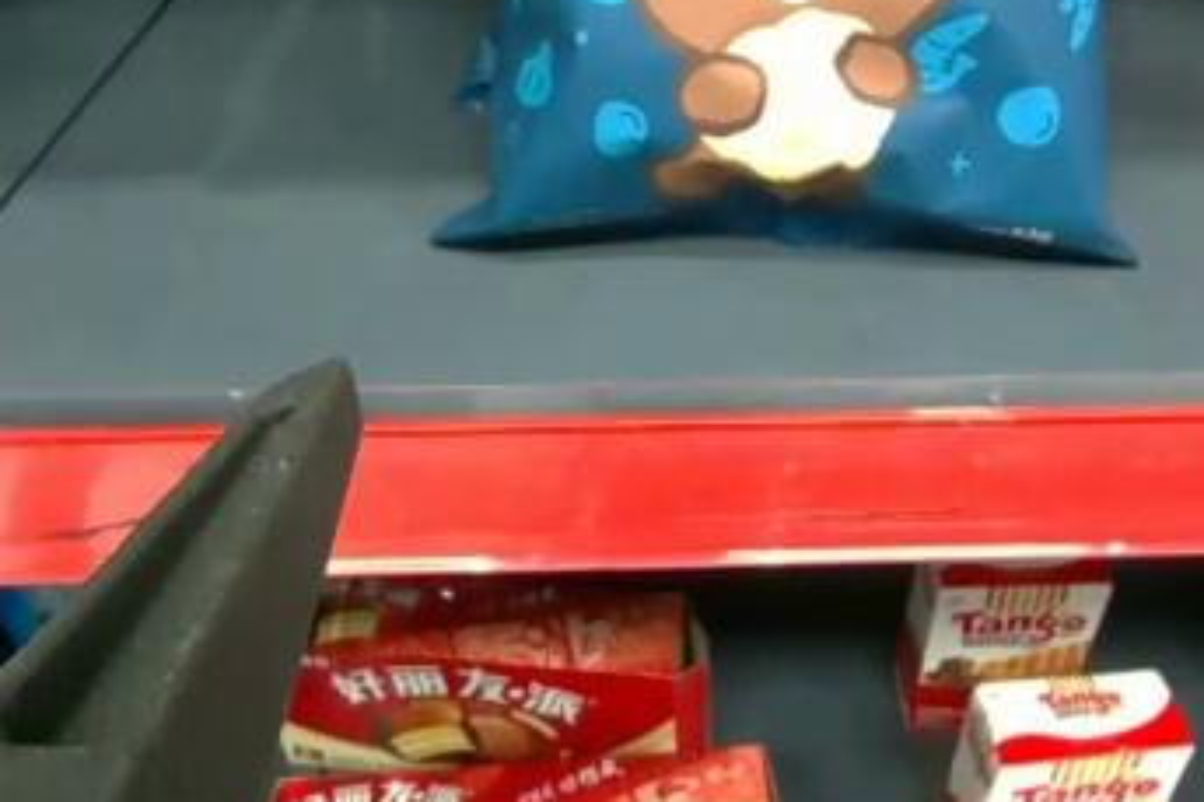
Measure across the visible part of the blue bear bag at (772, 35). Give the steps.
True size ~ 17.5 cm
Opposite edges: (491, 35), (1100, 35)
Size in pixels = 1100 - 491 = 609 px
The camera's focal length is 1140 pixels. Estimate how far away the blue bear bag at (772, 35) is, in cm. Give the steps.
Depth = focal length * true size / size in pixels = 1140 * 17.5 / 609 = 32.8 cm
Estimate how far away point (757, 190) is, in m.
0.325
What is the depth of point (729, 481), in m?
0.302
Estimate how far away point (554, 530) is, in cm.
30.1
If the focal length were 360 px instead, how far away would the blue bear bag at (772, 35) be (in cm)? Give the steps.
Depth = focal length * true size / size in pixels = 360 * 17.5 / 609 = 10.3 cm
